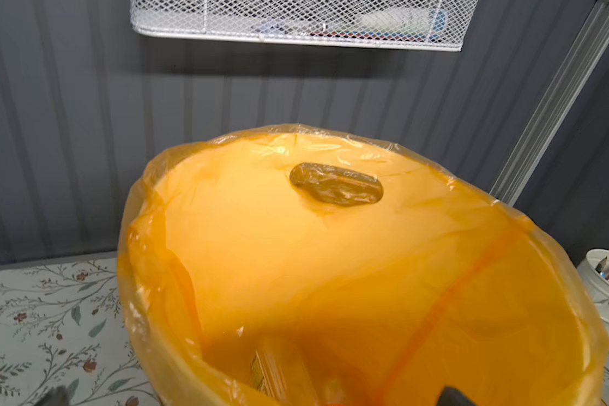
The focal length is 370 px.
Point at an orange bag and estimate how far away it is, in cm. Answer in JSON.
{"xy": [418, 288], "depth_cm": 33.5}
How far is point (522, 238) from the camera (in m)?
0.246
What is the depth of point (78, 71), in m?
0.466
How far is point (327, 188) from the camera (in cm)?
35.2
